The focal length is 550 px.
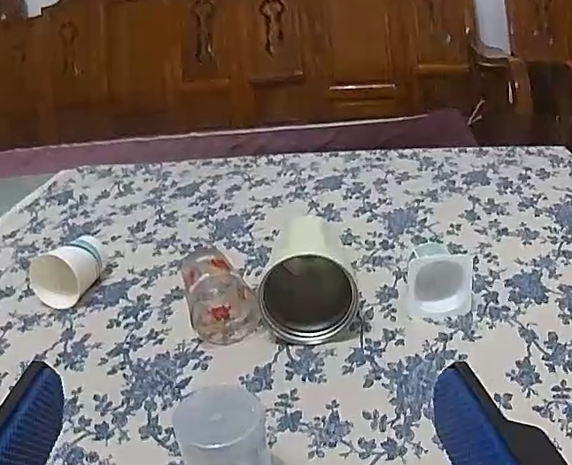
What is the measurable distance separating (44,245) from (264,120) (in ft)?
3.234

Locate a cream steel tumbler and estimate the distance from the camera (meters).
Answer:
(307, 282), 0.500 meters

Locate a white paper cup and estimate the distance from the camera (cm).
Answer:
[66,271], 57.1 cm

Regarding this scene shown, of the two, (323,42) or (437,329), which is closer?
(437,329)

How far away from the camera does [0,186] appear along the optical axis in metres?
1.034

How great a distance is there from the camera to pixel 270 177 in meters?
0.885

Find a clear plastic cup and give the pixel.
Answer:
(223, 455)

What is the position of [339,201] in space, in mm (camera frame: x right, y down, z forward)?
(76, -44, 775)

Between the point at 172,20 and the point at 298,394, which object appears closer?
the point at 298,394

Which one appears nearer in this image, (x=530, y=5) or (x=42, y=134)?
(x=530, y=5)

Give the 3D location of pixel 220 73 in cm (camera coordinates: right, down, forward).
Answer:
(-19.3, -48.3, 159.8)

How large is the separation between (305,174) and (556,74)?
1.933 feet

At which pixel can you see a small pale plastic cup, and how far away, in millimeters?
[440, 282], 498 millimeters

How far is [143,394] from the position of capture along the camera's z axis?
0.450 m

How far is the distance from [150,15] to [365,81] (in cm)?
70.2

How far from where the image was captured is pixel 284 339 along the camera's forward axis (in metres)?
0.493

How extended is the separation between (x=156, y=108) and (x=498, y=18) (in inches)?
43.23

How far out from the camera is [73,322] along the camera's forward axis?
55.8cm

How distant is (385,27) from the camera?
1.482 meters

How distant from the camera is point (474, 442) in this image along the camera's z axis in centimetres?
10.1

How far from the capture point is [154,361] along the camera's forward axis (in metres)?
0.489
